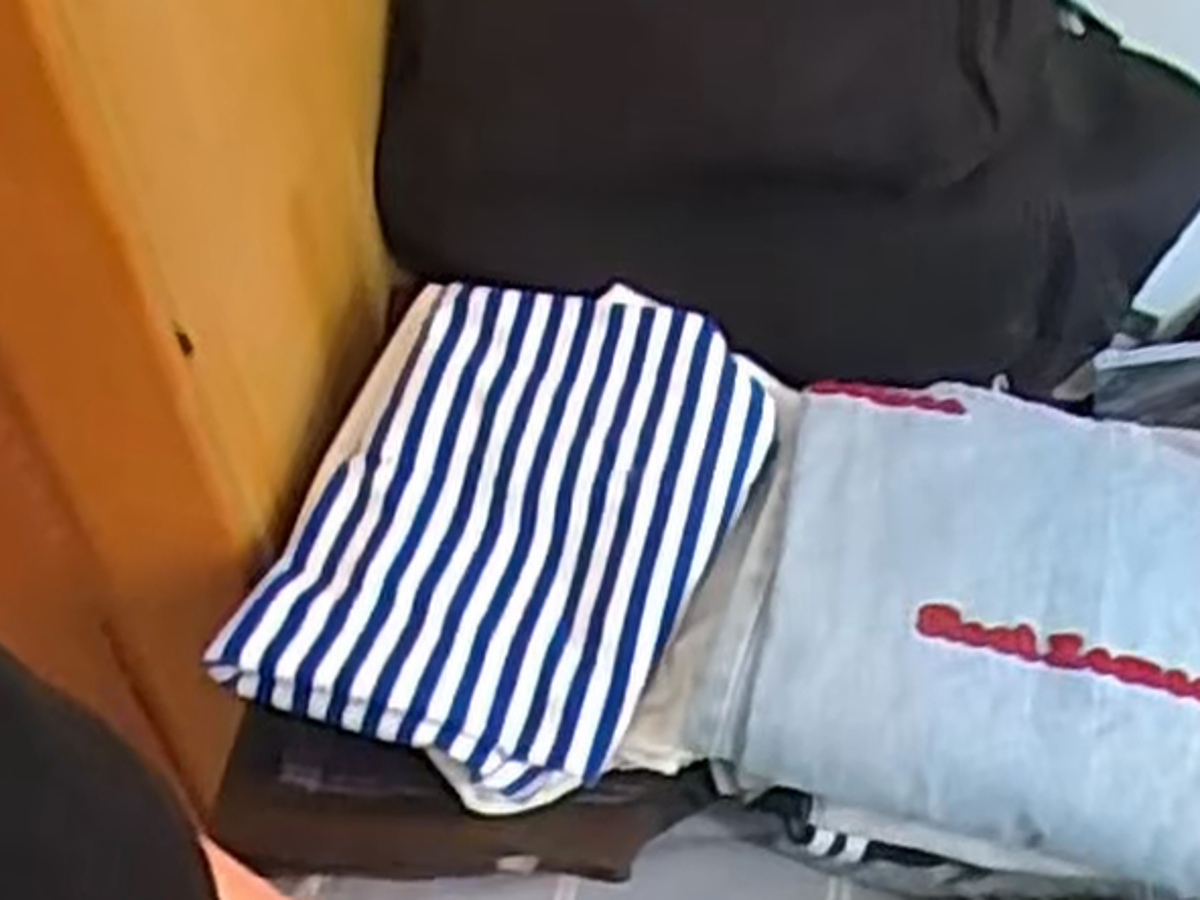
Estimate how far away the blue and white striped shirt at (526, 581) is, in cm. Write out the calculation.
Edges: (626, 287), (390, 743)
Actual size ≈ 26.3 cm
Size in the image = √((626 - 390)² + (743 - 287)²) = 513 px
Focal length ≈ 1580 px
Depth = focal length · actual size / size in the image = 1580 · 26.3 / 513 = 81.0 cm
